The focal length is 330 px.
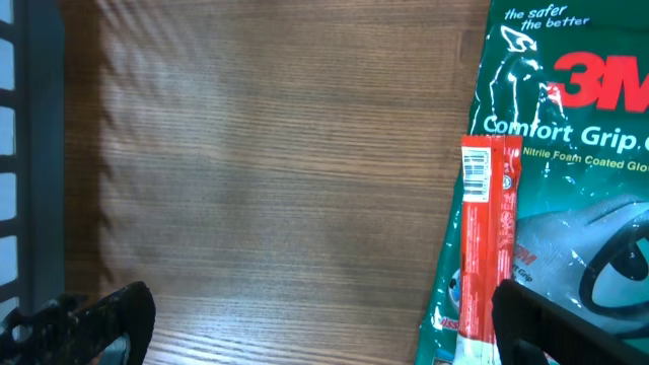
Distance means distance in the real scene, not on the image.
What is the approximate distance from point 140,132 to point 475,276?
23.9 cm

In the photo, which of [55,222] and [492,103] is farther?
[55,222]

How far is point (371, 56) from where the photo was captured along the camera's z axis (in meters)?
0.212

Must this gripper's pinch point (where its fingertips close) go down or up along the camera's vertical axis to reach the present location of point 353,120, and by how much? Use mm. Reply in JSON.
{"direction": "up", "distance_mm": 75}

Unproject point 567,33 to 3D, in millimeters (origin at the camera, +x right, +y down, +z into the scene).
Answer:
(134, -83, 181)

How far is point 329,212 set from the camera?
0.723 feet

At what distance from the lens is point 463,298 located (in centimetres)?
19.8

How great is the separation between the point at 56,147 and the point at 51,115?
0.022m

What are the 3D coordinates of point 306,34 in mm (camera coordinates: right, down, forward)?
(-12, -97, 215)

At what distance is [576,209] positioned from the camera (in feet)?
0.594

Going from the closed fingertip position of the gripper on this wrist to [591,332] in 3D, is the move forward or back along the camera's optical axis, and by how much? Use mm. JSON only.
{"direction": "back", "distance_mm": 31}

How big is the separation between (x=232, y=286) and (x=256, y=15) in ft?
0.606

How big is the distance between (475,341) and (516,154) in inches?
4.46

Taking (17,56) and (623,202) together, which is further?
(17,56)

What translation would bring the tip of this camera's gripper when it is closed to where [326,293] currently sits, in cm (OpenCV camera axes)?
(0.1, 4.1, 12.9)

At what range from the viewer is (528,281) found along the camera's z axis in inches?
7.58

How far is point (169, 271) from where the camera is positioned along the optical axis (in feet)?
0.767

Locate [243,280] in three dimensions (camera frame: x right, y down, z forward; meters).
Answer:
(-0.057, 0.067, 0.229)

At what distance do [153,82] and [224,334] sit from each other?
0.183m

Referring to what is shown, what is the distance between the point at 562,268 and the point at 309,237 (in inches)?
5.92

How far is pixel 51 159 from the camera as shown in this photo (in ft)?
0.725

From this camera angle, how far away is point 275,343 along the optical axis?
230 millimetres

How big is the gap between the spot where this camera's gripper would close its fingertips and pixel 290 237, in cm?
13.1

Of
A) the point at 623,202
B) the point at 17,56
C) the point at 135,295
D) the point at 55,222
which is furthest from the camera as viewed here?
the point at 55,222

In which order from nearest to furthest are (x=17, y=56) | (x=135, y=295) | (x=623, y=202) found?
(x=135, y=295) → (x=623, y=202) → (x=17, y=56)

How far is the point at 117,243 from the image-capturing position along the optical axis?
0.774 ft
